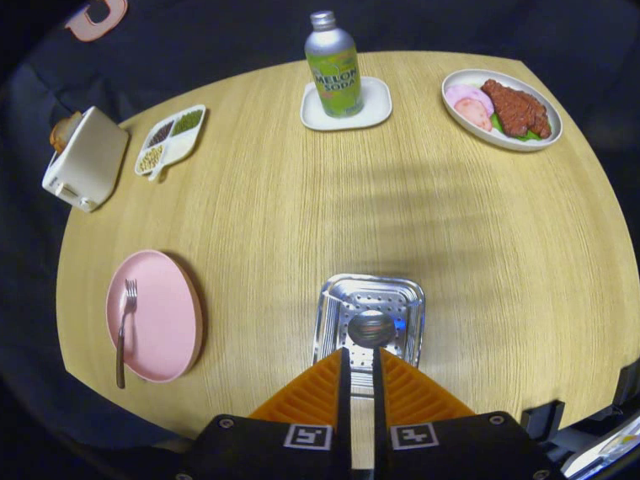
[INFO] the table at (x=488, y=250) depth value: 259 millimeters
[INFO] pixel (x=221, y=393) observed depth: 283 millimeters
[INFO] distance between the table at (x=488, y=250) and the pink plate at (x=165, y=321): 423 millimeters
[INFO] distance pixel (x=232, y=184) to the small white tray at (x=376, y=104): 255 millimeters
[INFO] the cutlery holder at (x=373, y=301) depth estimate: 261 millimeters
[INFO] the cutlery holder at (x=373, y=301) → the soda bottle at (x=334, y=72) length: 305 millimeters
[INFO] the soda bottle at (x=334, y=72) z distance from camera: 278 millimeters
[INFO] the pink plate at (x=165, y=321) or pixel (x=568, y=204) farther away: the pink plate at (x=165, y=321)
